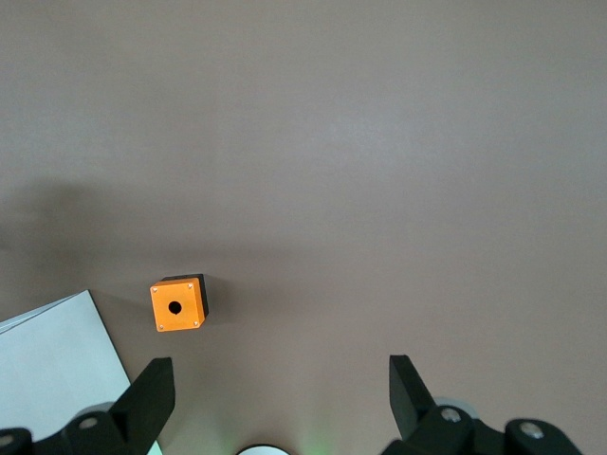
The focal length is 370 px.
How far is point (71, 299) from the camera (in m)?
0.599
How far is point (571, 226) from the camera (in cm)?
64.1
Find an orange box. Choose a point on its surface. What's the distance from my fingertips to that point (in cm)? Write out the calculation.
Where the fingertips would meet: at (281, 362), depth ≈ 16.4 cm
Orange box: at (180, 305), depth ≈ 59.7 cm
Forward = object depth − fingertip depth = 59.7 − 16.4 = 43.3 cm
Right of the fingertips ≈ -19.3 cm
Down from the fingertips ≈ 6.5 cm
Distance = √(forward² + right² + down²) = √(43.3² + (-19.3)² + 6.5²) = 47.9 cm
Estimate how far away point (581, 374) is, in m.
0.679
